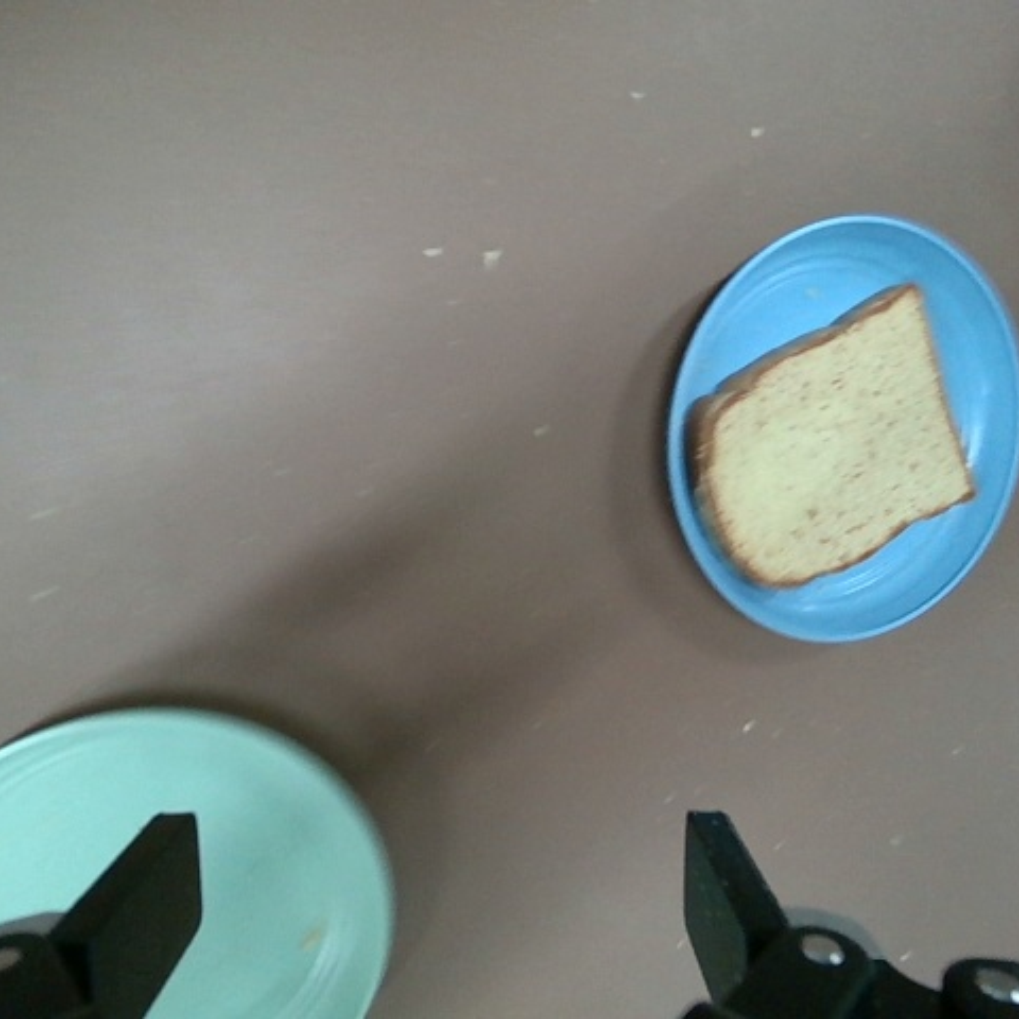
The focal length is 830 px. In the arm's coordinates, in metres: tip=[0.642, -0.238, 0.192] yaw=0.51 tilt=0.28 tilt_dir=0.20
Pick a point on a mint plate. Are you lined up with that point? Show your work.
Mint plate: pixel (245, 854)
Spot straight below the gripper: (351, 589)
Offset right in the image ≈ -0.051 m
Offset up in the image ≈ -0.108 m
Image right, in the arm's axes = (cos(yaw), sin(yaw)) = (cos(0.51), sin(0.51)) = (0.873, 0.488)
Image up, in the arm's axes = (-sin(yaw), cos(yaw)) = (-0.488, 0.873)
Move = offset right × image right + offset up × image up = -0.051 × (0.873, 0.488) + (-0.108) × (-0.488, 0.873) = (0.008, -0.119) m
New position = tip + move = (0.642, -0.238) + (0.008, -0.119) = (0.650, -0.357) m
Distance to move = √(0.008² + (-0.119)²) = 0.119 m
Lined up (within 0.02 m)? 0.119 ≥ 0.02, so no
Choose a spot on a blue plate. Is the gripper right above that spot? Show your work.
Blue plate: pixel (831, 255)
Spot straight below the gripper: (351, 589)
Offset right in the image ≈ 0.231 m
Offset up in the image ≈ 0.143 m
Image right, in the arm's axes = (cos(yaw), sin(yaw)) = (cos(0.51), sin(0.51)) = (0.873, 0.488)
Image up, in the arm's axes = (-sin(yaw), cos(yaw)) = (-0.488, 0.873)
Move = offset right × image right + offset up × image up = 0.231 × (0.873, 0.488) + 0.143 × (-0.488, 0.873) = (0.132, 0.238) m
New position = tip + move = (0.642, -0.238) + (0.132, 0.238) = (0.774, 0.000) m
Distance to move = √(0.132² + 0.238²) = 0.272 m
Lined up (within 0.02 m)? 0.272 ≥ 0.02, so no
